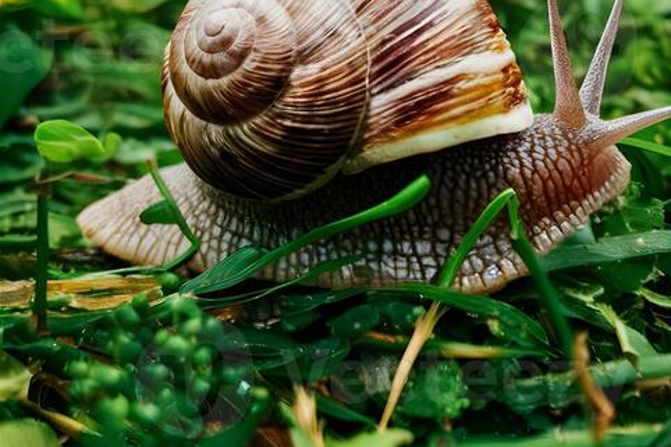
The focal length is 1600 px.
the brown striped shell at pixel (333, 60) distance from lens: 17.4 cm
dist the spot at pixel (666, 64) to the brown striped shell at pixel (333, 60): 5.0 cm
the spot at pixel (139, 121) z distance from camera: 20.2 cm
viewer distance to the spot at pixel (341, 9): 17.6 cm
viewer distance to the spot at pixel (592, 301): 16.8 cm
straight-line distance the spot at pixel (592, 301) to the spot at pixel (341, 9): 4.2 cm
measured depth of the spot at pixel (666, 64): 20.2 cm
